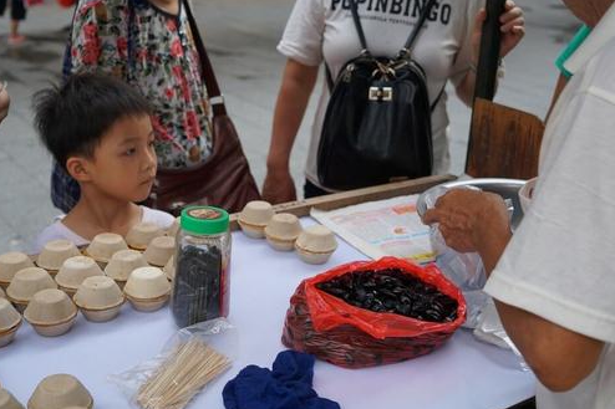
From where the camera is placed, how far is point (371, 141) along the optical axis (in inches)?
83.4

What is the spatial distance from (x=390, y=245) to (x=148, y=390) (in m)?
0.79

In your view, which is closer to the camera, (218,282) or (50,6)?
(218,282)

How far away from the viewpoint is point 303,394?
1094 mm

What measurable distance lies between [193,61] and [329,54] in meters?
0.43

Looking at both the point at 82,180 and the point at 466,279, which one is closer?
the point at 466,279

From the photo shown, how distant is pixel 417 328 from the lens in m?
1.22

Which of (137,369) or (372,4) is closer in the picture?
(137,369)

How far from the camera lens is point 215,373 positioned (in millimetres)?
1170

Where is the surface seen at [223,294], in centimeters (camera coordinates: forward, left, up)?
(132, 16, -17)

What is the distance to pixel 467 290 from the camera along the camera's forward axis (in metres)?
1.44

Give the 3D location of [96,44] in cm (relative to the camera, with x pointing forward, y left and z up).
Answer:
(199, 60, 45)

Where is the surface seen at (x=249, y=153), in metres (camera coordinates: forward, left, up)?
(4.82, 0.40, 0.35)

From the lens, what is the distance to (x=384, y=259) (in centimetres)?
143

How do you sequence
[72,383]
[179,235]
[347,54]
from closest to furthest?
[72,383] → [179,235] → [347,54]

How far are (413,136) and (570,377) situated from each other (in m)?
1.37

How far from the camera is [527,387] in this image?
1209 mm

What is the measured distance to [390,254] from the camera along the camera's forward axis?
5.44ft

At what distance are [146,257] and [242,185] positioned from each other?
852 mm

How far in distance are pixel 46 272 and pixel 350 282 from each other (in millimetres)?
588

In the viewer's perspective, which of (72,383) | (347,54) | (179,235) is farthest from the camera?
(347,54)

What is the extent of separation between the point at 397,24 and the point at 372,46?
99 millimetres

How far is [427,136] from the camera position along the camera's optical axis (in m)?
2.15
